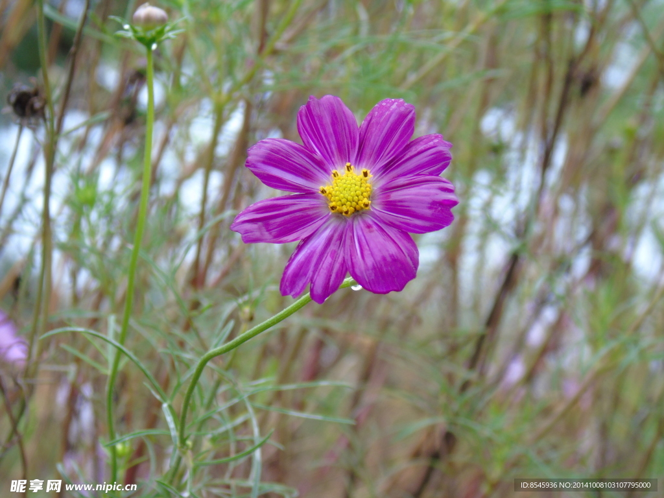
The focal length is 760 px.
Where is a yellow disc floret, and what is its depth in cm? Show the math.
Position in the image: (349, 191)
Opposite edges: (330, 210), (368, 170)
Size in the image = √((368 - 330)² + (210 - 170)²) = 55 px
Physical size ≈ 1.8 cm
Distance from the camera = focal length · physical size / size in the image = 760 · 1.8 / 55 = 24.9 cm
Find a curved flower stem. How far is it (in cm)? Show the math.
Position in the image: (133, 259)
Opposite edges: (113, 478), (149, 47)
Size in the image = √((149 - 113)² + (478 - 47)²) = 433 px
Physical size ≈ 13.2 cm
Distance from the camera = focal length · physical size / size in the image = 760 · 13.2 / 433 = 23.2 cm
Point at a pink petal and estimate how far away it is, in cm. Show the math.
Position in the image: (282, 218)
Opposite edges: (231, 229), (327, 209)
Size in the image = √((327 - 231)² + (229 - 209)²) = 98 px
Physical size ≈ 3.0 cm
Distance from the camera = focal length · physical size / size in the image = 760 · 3.0 / 98 = 23.3 cm
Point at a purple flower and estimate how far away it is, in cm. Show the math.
Position in the image: (350, 196)
Opposite edges: (246, 242), (443, 141)
Size in the image = √((443 - 246)² + (242 - 141)²) = 221 px
Physical size ≈ 6.8 cm
Distance from the camera = focal length · physical size / size in the image = 760 · 6.8 / 221 = 23.4 cm
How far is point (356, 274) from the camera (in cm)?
21.2
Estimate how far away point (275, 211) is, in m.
0.233
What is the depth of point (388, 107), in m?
0.232
